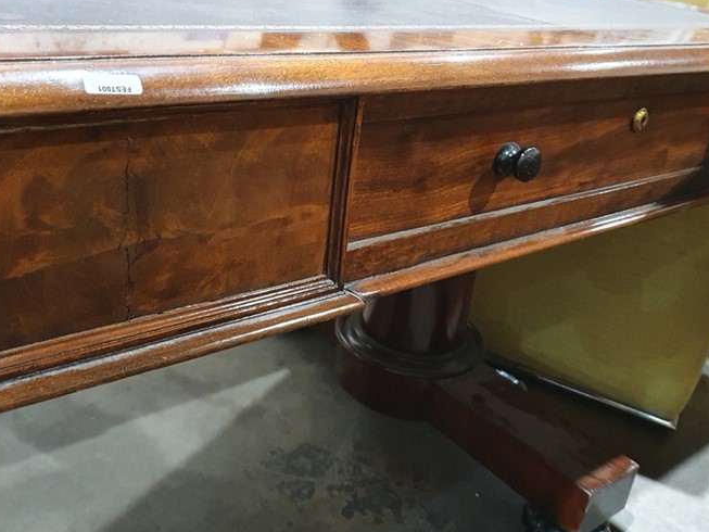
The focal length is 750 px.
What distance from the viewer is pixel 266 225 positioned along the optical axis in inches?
19.2

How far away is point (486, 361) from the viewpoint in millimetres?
1394

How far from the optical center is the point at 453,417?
3.81ft

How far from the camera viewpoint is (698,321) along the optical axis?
47.0 inches

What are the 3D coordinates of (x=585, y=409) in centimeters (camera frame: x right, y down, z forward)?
(41, 25, 133)

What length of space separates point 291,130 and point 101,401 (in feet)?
3.03

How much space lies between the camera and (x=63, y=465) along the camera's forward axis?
1.10 meters

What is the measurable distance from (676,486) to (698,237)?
0.39 meters

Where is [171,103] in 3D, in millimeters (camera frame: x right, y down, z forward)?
(-94, -84, 384)

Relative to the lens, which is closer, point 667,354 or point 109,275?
point 109,275

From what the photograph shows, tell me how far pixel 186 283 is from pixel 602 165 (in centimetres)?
42

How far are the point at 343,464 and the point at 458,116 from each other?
74 centimetres

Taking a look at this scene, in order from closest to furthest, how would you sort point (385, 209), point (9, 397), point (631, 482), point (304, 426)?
point (9, 397) < point (385, 209) < point (631, 482) < point (304, 426)

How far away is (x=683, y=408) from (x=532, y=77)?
981 mm

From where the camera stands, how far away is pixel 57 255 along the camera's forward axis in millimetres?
412

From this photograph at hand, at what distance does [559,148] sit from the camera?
2.12 ft

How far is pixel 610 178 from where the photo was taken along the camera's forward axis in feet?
2.33

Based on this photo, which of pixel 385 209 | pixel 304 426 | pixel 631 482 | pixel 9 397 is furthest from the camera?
pixel 304 426

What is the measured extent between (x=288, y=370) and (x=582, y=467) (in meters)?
0.56

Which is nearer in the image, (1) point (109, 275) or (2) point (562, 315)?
(1) point (109, 275)

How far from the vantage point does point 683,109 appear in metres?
0.73

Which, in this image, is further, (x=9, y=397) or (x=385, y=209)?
(x=385, y=209)

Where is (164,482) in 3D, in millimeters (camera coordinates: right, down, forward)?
(-272, 310, 1084)
